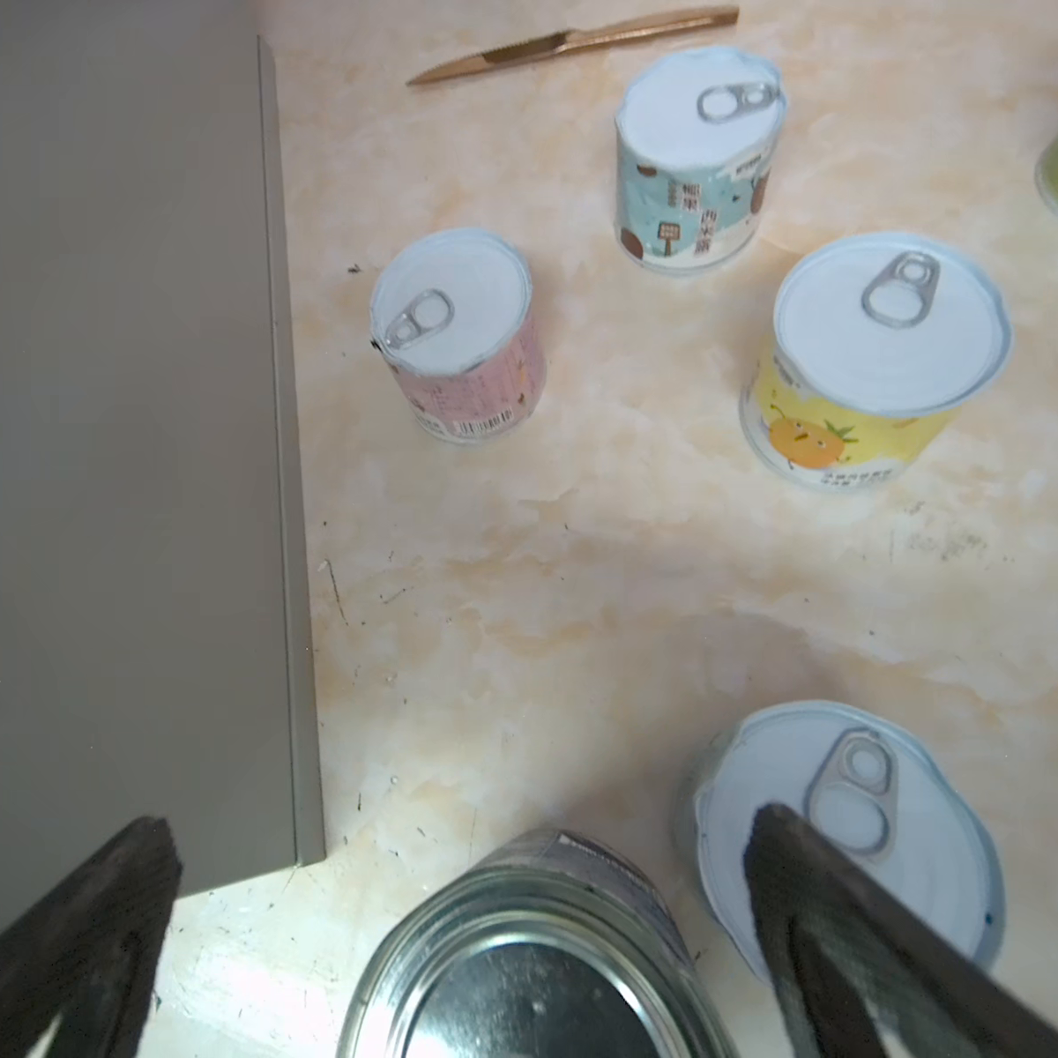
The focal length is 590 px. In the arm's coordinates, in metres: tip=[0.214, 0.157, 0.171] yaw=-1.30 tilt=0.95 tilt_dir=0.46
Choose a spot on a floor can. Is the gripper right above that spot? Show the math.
Floor can: at (456, 339)
Where the gripper would land: (553, 821)
Offset right in the picture ≈ -0.022 m
Offset up in the picture ≈ 0.175 m
Picture right, in the arm's axes = (cos(yaw), sin(yaw)) = (cos(-1.30), sin(-1.30)) = (0.267, -0.964)
Picture up, in the arm's axes = (-sin(yaw), cos(yaw)) = (0.964, 0.267)
Move = offset right · picture right + offset up · picture up = -0.022 · (0.267, -0.964) + 0.175 · (0.964, 0.267) = (0.163, 0.068) m
Goal = tip + move = (0.214, 0.157) + (0.163, 0.068) = (0.377, 0.225) m
Distance to move = √(0.163² + 0.068²) = 0.177 m
Lined up (within 0.02 m)? 0.177 ≥ 0.02, so no
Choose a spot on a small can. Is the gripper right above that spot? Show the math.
Small can: at (703, 112)
Where the gripper would land: (553, 821)
Offset right in the picture ≈ 0.097 m
Offset up in the picture ≈ 0.272 m
Picture right, in the arm's axes = (cos(yaw), sin(yaw)) = (cos(-1.30), sin(-1.30)) = (0.267, -0.964)
Picture up, in the arm's axes = (-sin(yaw), cos(yaw)) = (0.964, 0.267)
Move = offset right · picture right + offset up · picture up = 0.097 · (0.267, -0.964) + 0.272 · (0.964, 0.267) = (0.288, -0.021) m
Goal = tip + move = (0.214, 0.157) + (0.288, -0.021) = (0.502, 0.136) m
Distance to move = √(0.288² + (-0.021)²) = 0.289 m
Lined up (within 0.02 m)? 0.289 ≥ 0.02, so no
